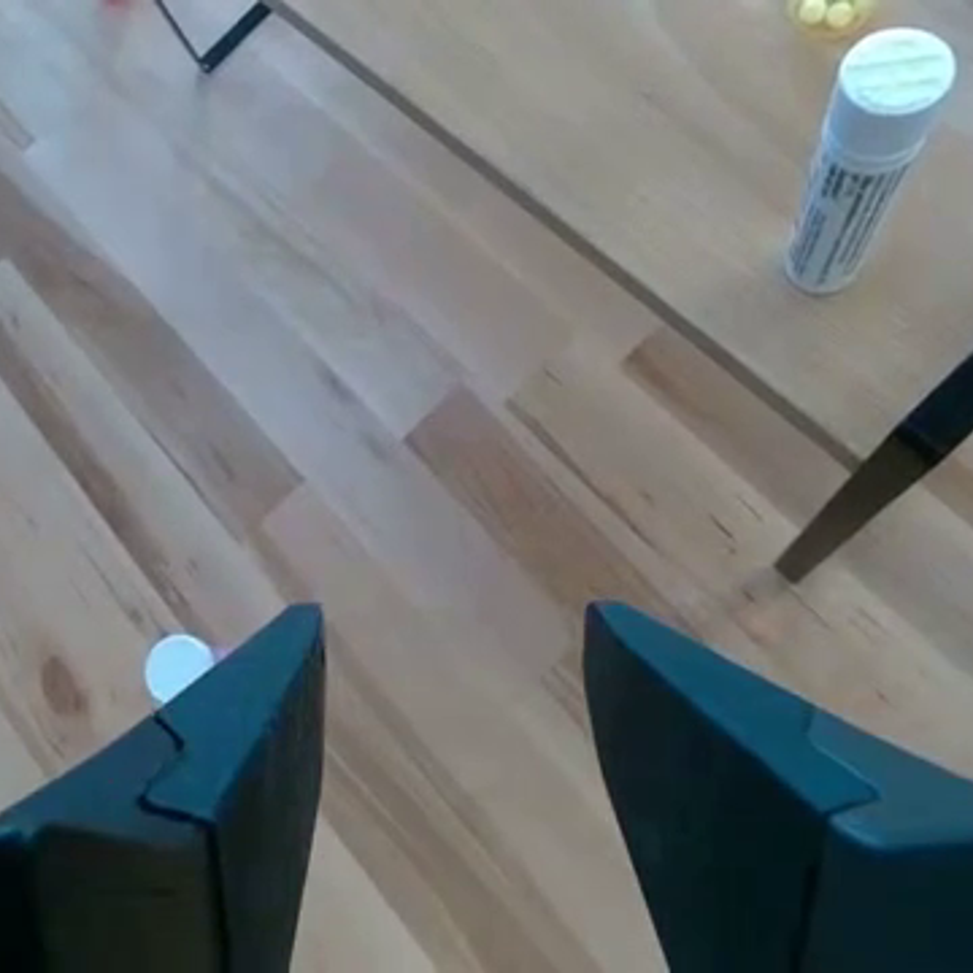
Input: How far does the arm still need to advance before the fingertips are even with the white cap at column 898, row 66?
Output: 7.6 centimeters
Input: side-to-side offset of the white cap at column 898, row 66 from fingertips
Output: Right 8.1 centimeters
Input: Which direction along the image's vertical axis must the gripper shift to point at the white cap at column 898, row 66?
Output: Up
